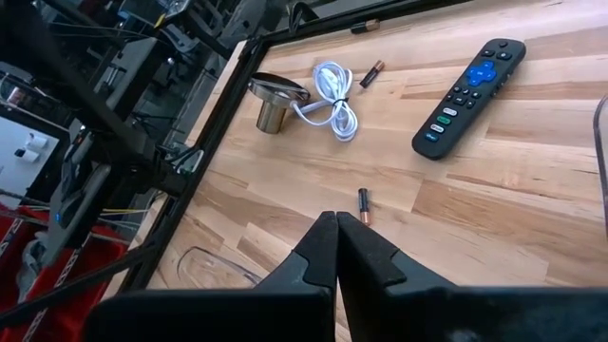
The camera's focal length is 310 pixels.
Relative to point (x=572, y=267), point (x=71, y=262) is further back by 1.639 meters.
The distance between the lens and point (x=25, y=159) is 2.156 meters.
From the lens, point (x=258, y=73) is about 0.502 meters away.
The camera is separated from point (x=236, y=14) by 2.928 meters.
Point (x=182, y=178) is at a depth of 0.635 meters.
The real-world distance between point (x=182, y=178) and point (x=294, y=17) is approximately 0.396 meters.
